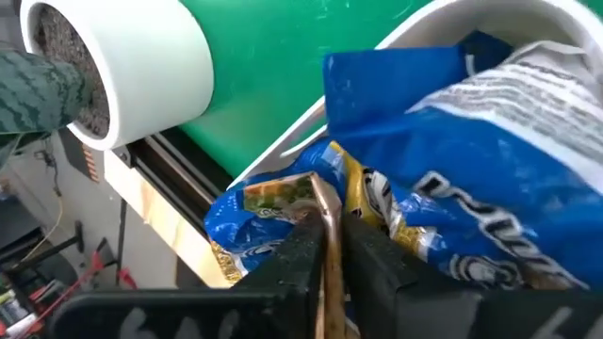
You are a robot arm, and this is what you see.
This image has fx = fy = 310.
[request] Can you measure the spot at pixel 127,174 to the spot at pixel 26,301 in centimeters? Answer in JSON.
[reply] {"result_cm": 380.9}
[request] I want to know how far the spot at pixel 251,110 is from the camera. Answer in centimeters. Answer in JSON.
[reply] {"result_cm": 21.8}
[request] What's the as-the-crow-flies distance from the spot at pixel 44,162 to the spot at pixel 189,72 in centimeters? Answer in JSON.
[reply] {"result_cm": 387.6}
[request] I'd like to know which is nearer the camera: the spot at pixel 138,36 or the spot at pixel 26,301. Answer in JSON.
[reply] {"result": "spot at pixel 138,36"}
